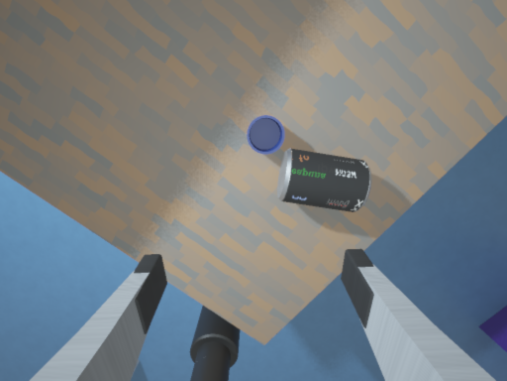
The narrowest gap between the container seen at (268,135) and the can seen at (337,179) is 1.0cm.
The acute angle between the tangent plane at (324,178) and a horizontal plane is 16 deg.
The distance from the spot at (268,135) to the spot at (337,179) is 11.7cm.
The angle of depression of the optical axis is 74 deg.
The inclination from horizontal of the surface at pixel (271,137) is 1 deg.
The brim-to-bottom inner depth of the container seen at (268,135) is 2.9cm.
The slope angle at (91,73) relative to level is 0 deg.
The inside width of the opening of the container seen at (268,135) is 4.5cm.
